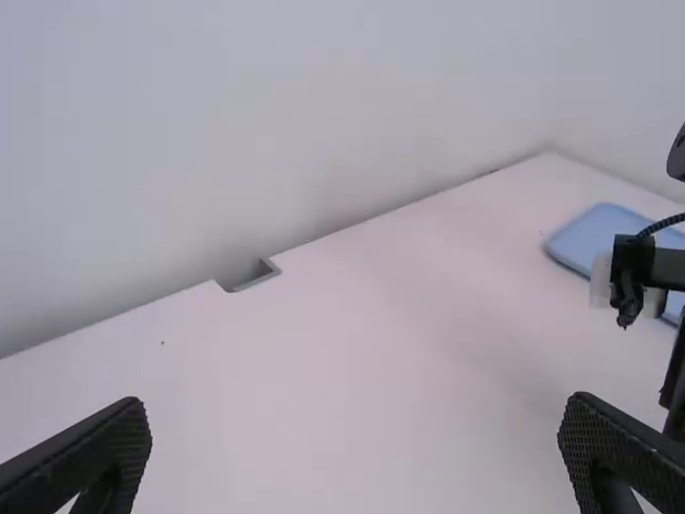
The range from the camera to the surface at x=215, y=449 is 30.0 centimetres.
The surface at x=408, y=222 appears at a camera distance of 60.0 centimetres.
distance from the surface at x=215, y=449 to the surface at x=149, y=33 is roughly 30.4 centimetres
